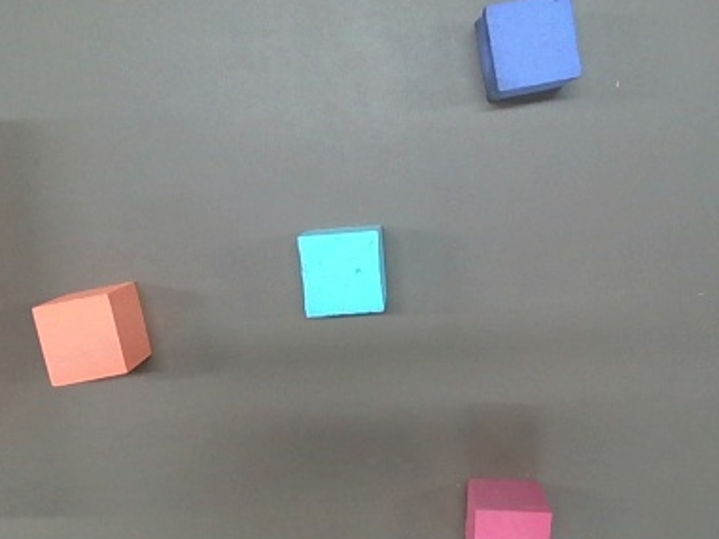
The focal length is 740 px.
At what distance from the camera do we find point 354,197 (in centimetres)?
58.2

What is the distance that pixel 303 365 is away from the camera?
23.71 inches

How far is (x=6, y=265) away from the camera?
602mm

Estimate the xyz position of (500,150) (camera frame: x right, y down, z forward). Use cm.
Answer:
(11.0, -9.2, 57.2)

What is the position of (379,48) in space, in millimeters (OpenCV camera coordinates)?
(15, -169, 567)

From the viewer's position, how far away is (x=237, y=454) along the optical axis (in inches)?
24.22

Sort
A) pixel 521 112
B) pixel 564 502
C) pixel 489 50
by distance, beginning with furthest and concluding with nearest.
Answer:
pixel 564 502 > pixel 521 112 > pixel 489 50

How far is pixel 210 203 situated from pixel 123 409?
0.190 m

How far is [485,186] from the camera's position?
577mm

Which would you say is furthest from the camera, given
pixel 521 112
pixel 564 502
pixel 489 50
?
pixel 564 502

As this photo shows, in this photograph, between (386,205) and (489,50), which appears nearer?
(489,50)

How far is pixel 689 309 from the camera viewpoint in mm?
582

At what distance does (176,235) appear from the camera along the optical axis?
593mm

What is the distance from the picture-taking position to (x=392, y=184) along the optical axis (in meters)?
0.580

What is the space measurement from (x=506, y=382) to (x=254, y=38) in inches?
13.28

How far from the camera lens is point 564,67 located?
503mm

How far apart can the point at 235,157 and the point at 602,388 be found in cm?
35.0

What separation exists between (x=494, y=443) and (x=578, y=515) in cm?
9.6

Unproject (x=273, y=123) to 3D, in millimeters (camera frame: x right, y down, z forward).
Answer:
(-67, -113, 578)

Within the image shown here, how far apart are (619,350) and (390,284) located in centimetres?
19.3

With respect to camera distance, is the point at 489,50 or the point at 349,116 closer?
the point at 489,50

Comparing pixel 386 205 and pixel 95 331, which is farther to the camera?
pixel 386 205

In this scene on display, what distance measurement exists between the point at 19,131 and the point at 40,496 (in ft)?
1.012
